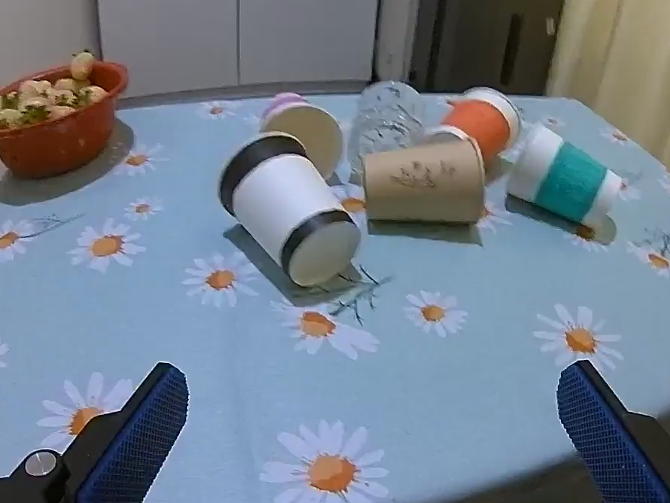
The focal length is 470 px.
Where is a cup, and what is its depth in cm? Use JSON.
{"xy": [270, 187], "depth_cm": 29.3}
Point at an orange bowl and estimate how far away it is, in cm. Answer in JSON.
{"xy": [57, 147], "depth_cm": 35.4}
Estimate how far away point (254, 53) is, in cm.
154.4
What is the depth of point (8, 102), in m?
0.337
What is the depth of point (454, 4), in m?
1.173
